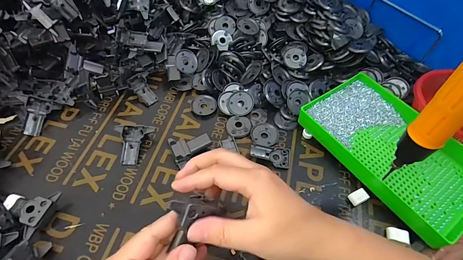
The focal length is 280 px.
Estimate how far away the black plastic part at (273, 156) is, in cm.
41.3
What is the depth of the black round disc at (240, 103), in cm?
46.2
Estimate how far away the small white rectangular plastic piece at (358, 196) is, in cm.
38.0
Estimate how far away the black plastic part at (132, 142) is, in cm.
40.9
